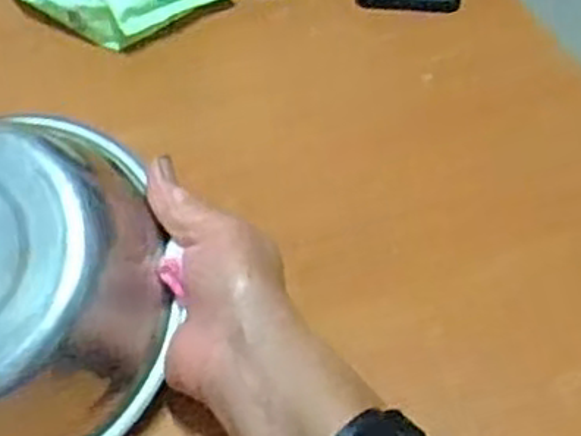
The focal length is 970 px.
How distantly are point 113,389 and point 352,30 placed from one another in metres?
0.342

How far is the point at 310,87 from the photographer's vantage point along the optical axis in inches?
27.19

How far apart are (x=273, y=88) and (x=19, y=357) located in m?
0.322

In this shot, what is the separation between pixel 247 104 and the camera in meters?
0.693

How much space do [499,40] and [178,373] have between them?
34.3cm

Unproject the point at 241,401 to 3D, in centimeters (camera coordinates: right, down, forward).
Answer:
(-2.2, 8.3, 44.0)

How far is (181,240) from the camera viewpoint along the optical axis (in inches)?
19.63

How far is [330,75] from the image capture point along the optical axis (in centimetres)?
69.2

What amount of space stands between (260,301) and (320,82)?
0.273m

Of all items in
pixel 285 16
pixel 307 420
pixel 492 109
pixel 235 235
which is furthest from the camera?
pixel 285 16

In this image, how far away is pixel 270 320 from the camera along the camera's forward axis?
453mm

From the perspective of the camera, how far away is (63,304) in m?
0.443

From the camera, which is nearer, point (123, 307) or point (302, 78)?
point (123, 307)

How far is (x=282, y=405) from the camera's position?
1.417 feet

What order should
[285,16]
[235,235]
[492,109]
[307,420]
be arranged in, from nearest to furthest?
[307,420] → [235,235] → [492,109] → [285,16]

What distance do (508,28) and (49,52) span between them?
332 millimetres

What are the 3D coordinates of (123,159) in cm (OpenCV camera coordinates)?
(-8.8, -3.1, 50.7)

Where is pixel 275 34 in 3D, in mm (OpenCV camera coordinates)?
(-12, -135, 715)

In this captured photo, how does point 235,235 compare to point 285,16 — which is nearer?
point 235,235

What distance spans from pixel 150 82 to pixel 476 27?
0.233 meters

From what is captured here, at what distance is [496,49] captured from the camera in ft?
2.180

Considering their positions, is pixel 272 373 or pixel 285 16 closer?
pixel 272 373

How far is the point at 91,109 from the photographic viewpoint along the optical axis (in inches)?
27.27
